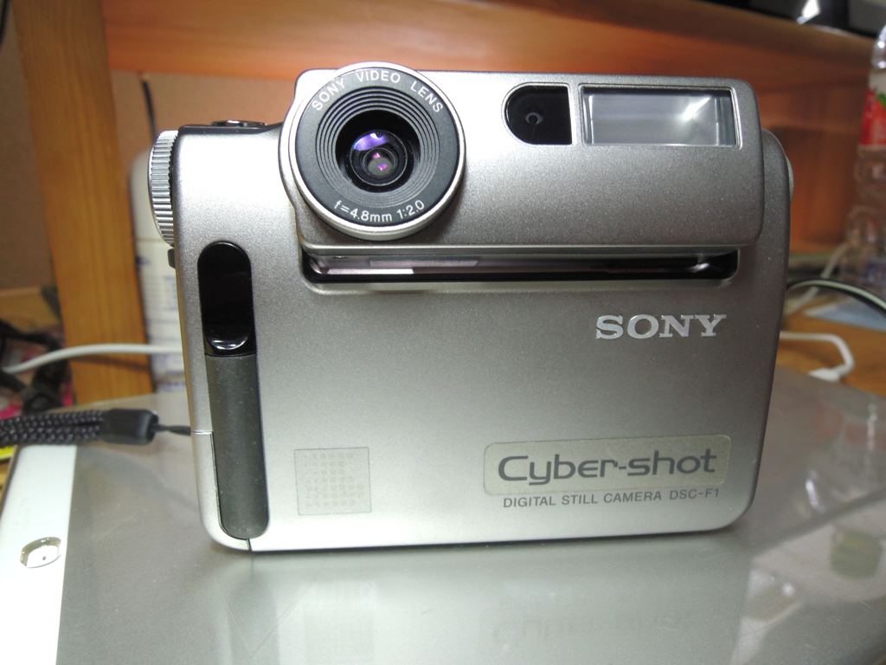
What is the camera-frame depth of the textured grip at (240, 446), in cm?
10.5
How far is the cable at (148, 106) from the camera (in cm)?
45.0
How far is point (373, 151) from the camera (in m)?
0.087
